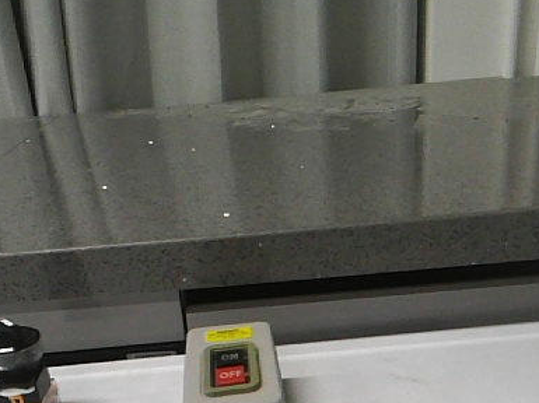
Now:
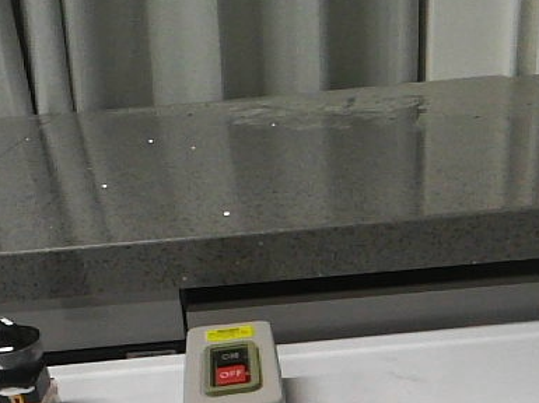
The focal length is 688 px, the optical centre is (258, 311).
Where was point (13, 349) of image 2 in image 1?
[13, 349]
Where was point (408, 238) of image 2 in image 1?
[407, 239]
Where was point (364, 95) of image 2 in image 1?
[363, 97]
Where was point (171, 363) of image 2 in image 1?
[171, 363]
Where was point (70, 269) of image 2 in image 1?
[70, 270]
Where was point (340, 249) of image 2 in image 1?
[340, 251]
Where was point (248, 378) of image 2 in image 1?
[248, 379]
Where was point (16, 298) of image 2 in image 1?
[16, 299]
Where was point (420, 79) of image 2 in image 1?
[419, 80]
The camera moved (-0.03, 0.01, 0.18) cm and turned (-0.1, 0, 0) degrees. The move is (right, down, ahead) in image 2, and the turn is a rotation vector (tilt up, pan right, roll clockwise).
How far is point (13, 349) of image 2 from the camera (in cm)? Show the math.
In image 1: (13, 349)
Lens distortion: small
With the camera's turn undone = (13, 349) rotated by (0.1, 0, 0) degrees = (13, 348)
Shift in y = 348 - 349 = -1 px, too small to triangulate
Depth by eye ~ 42.5 cm
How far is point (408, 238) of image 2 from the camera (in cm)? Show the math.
In image 1: (407, 239)
Lens distortion: small
With the camera's turn undone = (407, 239) rotated by (0.1, 0, 0) degrees = (407, 238)
Shift in x = 407 - 408 = -1 px, too small to triangulate
Depth by eye ~ 50.2 cm
